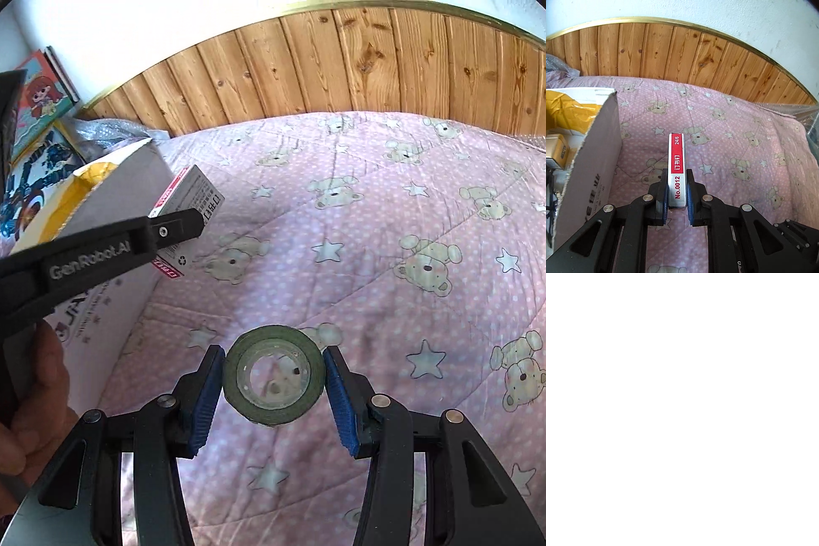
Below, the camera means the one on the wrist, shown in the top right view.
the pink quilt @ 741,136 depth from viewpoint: 0.336 meters
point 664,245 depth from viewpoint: 0.137 meters
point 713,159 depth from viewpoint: 0.262 meters
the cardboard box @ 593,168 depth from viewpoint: 0.106 meters
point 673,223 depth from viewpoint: 0.164 meters
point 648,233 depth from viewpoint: 0.144 meters
